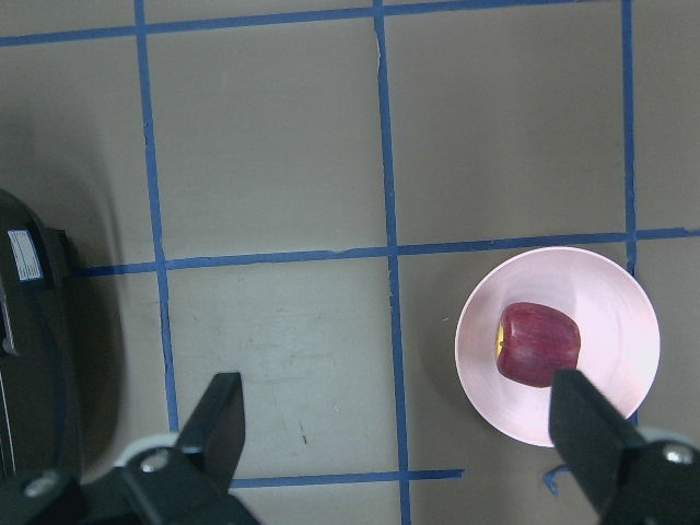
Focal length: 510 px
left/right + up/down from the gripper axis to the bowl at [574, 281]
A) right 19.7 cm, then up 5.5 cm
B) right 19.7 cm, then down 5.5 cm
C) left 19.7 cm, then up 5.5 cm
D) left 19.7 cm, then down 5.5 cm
B
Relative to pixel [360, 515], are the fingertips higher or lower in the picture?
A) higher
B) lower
A
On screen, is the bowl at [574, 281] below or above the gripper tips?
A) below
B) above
B
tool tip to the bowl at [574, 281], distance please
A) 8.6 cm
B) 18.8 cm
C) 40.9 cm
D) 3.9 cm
C
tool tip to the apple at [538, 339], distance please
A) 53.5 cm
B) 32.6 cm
B
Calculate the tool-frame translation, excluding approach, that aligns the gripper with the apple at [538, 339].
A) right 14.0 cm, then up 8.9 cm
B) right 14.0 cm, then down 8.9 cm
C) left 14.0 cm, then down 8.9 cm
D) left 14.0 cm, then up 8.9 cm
B
